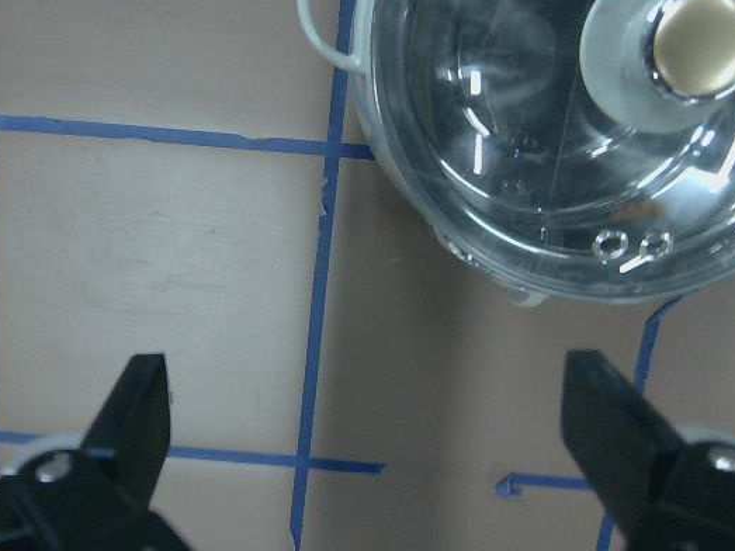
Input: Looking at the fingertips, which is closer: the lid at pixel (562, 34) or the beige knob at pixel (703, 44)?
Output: the beige knob
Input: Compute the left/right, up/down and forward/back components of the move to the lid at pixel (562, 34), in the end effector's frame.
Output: right by 12.5 cm, up by 9.3 cm and forward by 24.7 cm
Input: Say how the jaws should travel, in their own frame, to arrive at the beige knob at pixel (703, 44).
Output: right by 12.7 cm, up by 8.1 cm and forward by 10.1 cm
